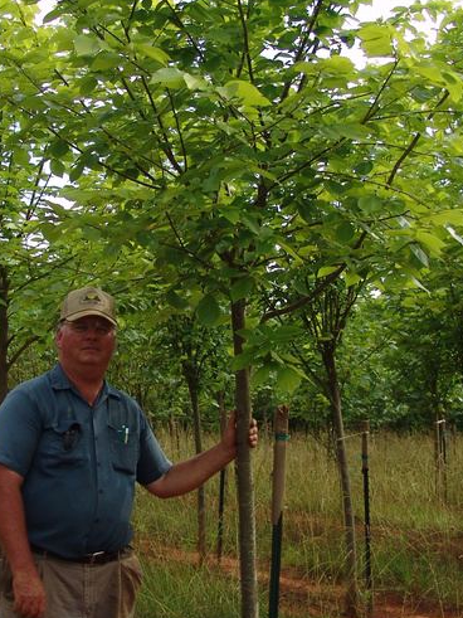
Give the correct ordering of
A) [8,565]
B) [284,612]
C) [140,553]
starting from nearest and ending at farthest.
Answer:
[8,565]
[284,612]
[140,553]

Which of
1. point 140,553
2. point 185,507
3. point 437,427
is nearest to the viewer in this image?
point 140,553

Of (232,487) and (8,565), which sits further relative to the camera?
(232,487)

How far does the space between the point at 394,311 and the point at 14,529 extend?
24.5 ft

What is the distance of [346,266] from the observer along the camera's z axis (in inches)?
153

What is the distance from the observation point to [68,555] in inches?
143

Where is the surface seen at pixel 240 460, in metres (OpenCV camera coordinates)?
(0.04, 0.61, 3.89)

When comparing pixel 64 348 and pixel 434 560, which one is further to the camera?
pixel 434 560

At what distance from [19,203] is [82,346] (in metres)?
2.55

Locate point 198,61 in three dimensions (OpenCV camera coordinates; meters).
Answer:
(-0.13, -0.96, 3.67)

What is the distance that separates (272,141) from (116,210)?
3.28ft

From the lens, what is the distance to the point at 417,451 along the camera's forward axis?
16.4 metres

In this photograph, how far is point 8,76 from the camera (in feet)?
12.4

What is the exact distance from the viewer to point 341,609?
7369mm

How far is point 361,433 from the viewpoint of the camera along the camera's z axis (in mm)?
8364

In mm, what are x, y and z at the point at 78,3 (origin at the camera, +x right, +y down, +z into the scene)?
(-554, -1109, 3419)

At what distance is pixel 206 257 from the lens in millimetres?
3765

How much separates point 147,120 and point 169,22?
400 mm

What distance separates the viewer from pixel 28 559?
3523 millimetres

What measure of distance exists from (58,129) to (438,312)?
237 inches

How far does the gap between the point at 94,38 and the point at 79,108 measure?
2.44ft

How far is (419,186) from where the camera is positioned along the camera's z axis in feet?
12.3

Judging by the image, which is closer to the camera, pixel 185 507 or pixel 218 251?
pixel 218 251
